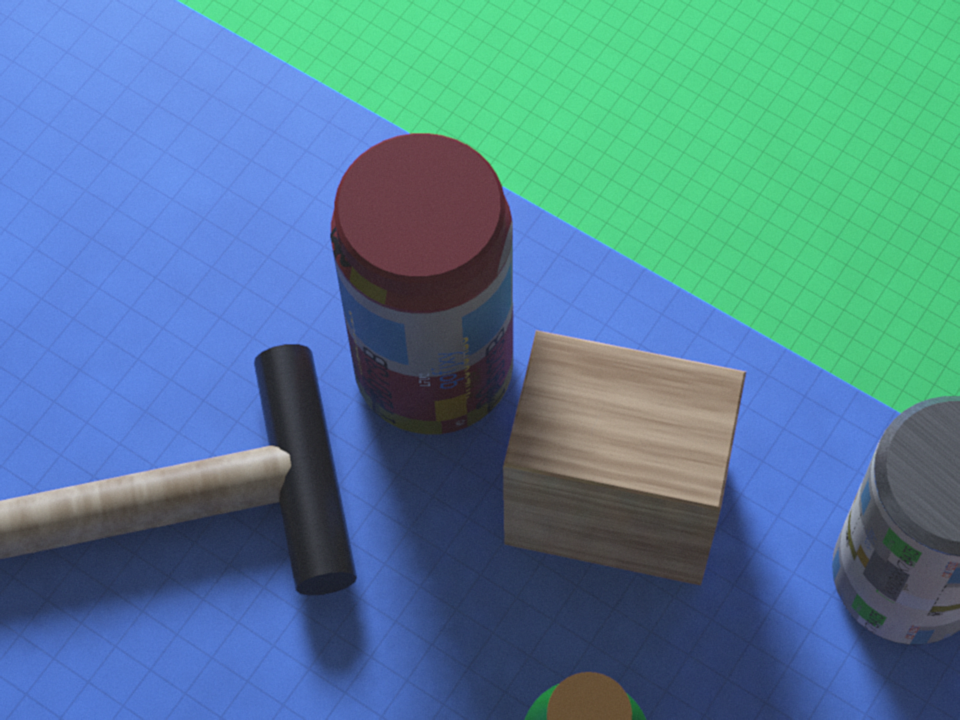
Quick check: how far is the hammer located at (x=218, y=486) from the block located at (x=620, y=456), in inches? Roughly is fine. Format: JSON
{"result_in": 7}
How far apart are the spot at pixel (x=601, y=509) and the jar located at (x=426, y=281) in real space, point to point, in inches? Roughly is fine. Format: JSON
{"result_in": 5}
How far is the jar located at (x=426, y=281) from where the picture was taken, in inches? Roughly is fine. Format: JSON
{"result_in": 31}
